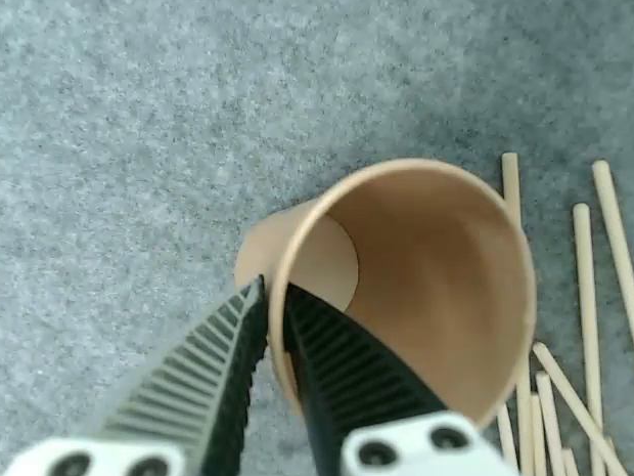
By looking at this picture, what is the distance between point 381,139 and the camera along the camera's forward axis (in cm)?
18.3

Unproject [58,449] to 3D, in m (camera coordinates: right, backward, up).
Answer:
(-0.041, -0.073, -0.033)

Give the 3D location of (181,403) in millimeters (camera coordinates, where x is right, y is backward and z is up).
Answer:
(-25, -86, -31)

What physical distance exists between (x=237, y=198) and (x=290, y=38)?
64 millimetres

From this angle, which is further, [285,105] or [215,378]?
[285,105]

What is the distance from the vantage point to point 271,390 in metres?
0.21

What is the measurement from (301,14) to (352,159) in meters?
0.06

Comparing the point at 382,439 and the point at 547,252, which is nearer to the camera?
the point at 382,439

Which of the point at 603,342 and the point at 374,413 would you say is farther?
the point at 603,342

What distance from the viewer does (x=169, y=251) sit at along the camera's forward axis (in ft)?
0.62

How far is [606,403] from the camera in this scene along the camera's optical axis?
0.22 meters

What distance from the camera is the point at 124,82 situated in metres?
0.17

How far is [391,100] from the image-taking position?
0.588 feet

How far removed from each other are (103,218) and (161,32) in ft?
0.25

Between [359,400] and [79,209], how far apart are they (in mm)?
147

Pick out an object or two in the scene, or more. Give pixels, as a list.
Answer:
- cup [418, 288]

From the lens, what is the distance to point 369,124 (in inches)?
7.13

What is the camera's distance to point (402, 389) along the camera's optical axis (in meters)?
0.09
